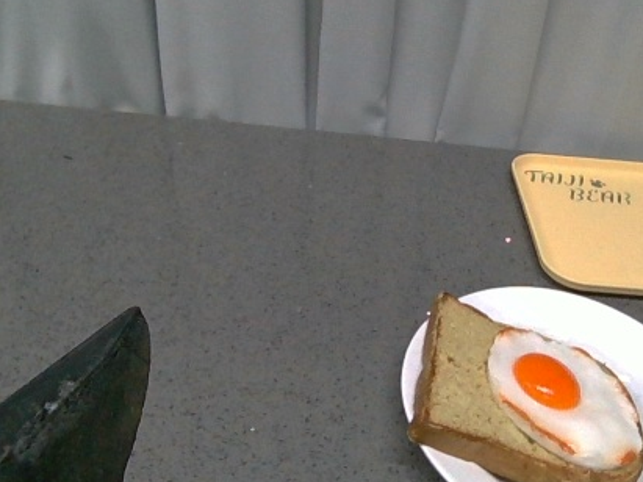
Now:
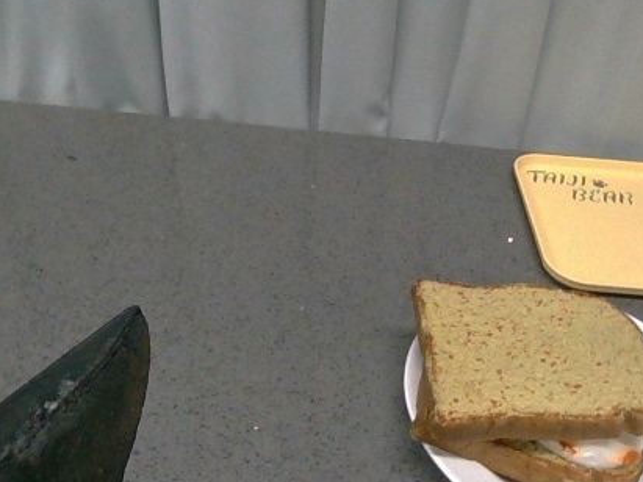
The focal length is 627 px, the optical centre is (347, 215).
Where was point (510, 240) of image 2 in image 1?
[508, 240]
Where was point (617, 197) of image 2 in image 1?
[614, 197]
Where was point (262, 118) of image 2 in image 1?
[259, 117]
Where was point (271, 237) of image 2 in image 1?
[268, 237]
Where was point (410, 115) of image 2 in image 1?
[408, 114]
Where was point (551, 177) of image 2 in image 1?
[549, 177]
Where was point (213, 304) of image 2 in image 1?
[210, 304]
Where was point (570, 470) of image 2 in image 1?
[568, 471]
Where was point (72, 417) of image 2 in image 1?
on the gripper
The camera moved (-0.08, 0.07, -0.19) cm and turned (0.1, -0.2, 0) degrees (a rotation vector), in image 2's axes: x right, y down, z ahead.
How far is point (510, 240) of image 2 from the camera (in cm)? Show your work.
In image 1: (508, 240)
Lens distortion: small
Corrected for the turn = (508, 240) rotated by (-0.1, 0.2, 0) degrees = (510, 241)
Disparity in y = 241 − 240 = 1 px, too small to triangulate
Estimated depth ≈ 58.9 cm
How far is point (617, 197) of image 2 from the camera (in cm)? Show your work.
In image 1: (614, 197)
Lens distortion: small
Corrected for the turn = (614, 197) rotated by (-0.1, 0.2, 0) degrees = (617, 198)
Disparity in y = 198 − 197 = 1 px, too small to triangulate
Estimated depth ≈ 66.2 cm
